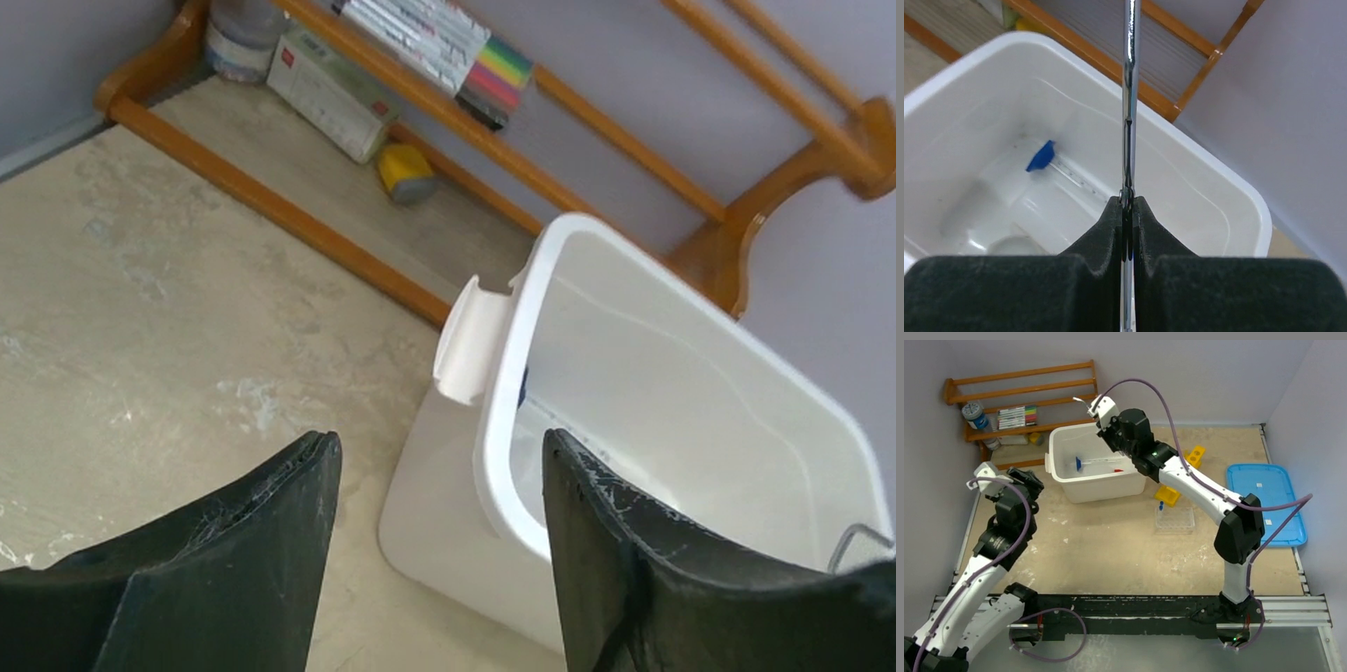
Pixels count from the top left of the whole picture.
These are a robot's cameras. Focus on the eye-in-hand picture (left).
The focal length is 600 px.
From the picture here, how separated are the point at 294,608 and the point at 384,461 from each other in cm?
33.7

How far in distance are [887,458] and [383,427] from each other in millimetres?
597

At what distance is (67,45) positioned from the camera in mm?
409

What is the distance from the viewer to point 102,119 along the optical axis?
0.45m

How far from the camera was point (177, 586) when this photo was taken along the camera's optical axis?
0.213 ft

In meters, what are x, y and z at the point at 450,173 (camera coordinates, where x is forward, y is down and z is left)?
(0.601, -0.160, -0.003)

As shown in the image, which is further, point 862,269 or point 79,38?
point 862,269

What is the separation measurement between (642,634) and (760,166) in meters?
0.54

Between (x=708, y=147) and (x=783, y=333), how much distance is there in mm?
230

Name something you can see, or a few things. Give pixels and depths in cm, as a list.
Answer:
- bin (499, 421): 28.0 cm

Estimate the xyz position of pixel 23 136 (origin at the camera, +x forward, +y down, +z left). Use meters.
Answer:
(0.421, -0.137, 0.290)

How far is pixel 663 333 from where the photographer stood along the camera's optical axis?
0.44 m

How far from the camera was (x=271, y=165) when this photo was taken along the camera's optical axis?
0.51 m

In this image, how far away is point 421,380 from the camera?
49.1 centimetres

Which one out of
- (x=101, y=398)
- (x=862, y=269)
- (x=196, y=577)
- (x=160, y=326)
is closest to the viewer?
(x=196, y=577)

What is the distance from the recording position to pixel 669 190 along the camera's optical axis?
54.2cm

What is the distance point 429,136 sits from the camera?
0.57 meters
